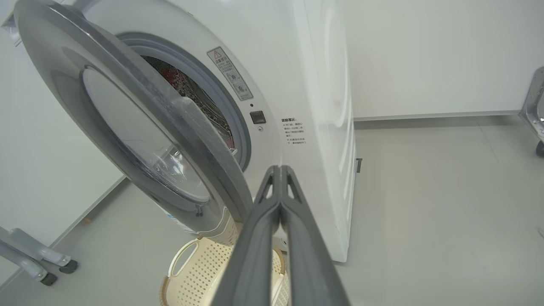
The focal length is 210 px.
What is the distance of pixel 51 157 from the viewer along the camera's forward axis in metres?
0.910

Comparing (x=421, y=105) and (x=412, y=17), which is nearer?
(x=412, y=17)

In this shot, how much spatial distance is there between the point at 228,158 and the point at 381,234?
1.841 feet

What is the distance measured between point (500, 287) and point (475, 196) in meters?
0.267

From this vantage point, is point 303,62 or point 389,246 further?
point 389,246

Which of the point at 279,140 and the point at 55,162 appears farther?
the point at 55,162

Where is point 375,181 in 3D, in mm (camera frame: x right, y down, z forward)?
(371, 47, 743)

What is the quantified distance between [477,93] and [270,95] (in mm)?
844

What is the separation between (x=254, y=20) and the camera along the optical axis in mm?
227

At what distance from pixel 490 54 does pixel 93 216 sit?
1.812 meters

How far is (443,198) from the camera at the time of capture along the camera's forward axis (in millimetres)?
622

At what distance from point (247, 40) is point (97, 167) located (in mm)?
1236

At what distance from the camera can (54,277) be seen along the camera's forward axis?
2.686 ft

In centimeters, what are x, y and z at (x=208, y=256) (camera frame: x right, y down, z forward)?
(-18.2, 25.5, 60.6)

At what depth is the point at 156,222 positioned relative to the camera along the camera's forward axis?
3.013ft

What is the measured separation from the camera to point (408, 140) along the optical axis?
33.29 inches

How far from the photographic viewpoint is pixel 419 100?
0.778 m

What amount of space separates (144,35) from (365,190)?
2.355 ft

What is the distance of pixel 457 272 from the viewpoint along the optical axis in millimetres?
474

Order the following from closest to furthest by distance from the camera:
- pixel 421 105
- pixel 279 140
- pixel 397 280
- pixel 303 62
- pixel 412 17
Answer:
1. pixel 303 62
2. pixel 279 140
3. pixel 397 280
4. pixel 412 17
5. pixel 421 105

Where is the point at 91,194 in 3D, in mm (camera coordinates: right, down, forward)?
(-929, 137, 1062)

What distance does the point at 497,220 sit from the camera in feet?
1.733

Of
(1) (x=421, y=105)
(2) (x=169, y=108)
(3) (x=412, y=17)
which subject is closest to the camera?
(2) (x=169, y=108)
